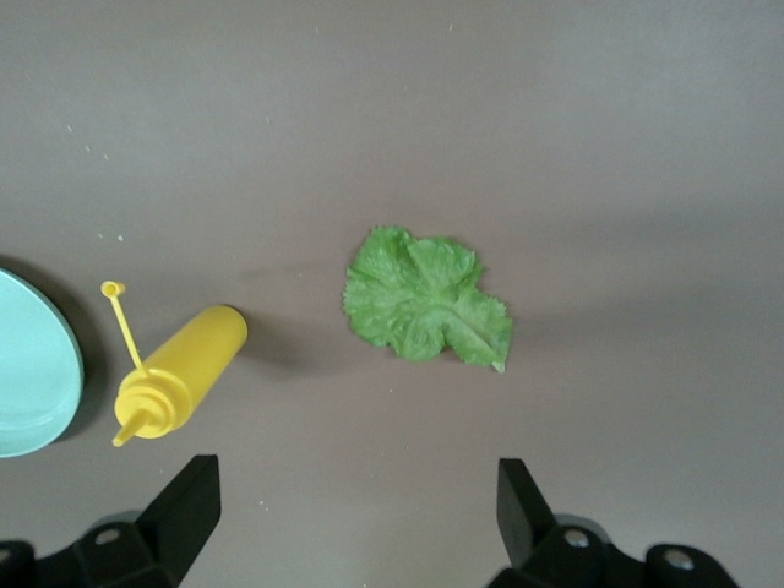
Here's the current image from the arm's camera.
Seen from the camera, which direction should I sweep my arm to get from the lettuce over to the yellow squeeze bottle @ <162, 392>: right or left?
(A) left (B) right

A

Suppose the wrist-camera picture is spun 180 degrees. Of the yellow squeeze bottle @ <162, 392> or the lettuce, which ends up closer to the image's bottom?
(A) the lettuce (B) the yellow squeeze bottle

A

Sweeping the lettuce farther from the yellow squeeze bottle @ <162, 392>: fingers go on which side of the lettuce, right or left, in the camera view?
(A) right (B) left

B

